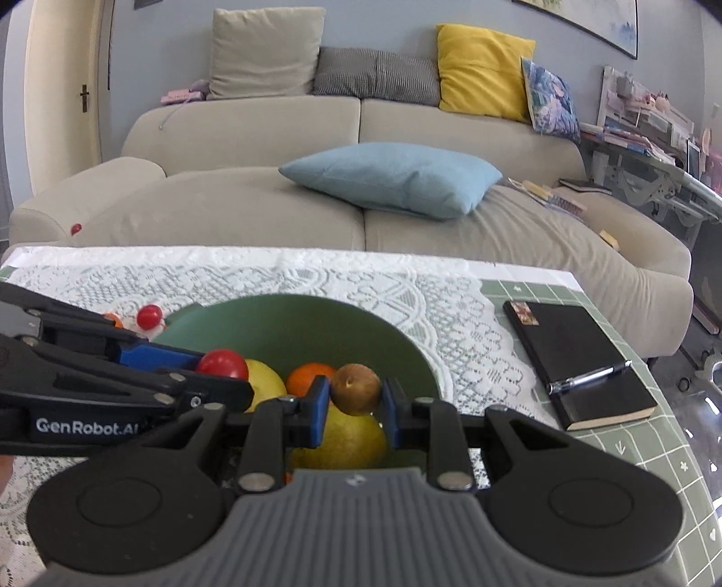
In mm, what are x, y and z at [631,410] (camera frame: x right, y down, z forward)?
(291, 113, 258)

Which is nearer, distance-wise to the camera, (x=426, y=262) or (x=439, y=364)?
(x=439, y=364)

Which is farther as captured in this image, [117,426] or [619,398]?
[619,398]

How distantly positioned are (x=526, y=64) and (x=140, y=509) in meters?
1.574

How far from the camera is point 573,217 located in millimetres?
857

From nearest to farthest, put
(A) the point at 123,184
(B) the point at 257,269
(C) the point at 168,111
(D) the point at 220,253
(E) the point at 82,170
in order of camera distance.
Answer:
(B) the point at 257,269, (D) the point at 220,253, (A) the point at 123,184, (C) the point at 168,111, (E) the point at 82,170

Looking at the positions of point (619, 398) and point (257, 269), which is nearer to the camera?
point (619, 398)

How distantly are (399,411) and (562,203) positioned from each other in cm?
107.7

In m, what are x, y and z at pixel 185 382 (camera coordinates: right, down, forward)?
(-0.066, 0.030, 0.117)

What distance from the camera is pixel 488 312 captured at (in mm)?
418

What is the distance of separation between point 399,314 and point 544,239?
488mm

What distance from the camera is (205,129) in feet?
3.537

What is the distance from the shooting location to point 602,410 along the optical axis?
26.0 centimetres

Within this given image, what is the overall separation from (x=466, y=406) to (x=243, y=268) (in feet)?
1.159

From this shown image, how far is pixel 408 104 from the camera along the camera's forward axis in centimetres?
111.0

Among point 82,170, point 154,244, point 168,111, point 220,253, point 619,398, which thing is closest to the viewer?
point 619,398

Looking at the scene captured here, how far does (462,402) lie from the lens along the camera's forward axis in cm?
29.0

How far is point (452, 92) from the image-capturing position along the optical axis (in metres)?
1.075

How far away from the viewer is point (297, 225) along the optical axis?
63.4 centimetres

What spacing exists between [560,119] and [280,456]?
60.08 inches

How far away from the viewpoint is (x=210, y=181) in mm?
833

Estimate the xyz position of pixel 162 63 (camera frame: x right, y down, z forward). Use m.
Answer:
(-0.880, -1.086, 1.048)

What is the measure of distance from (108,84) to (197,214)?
2607mm
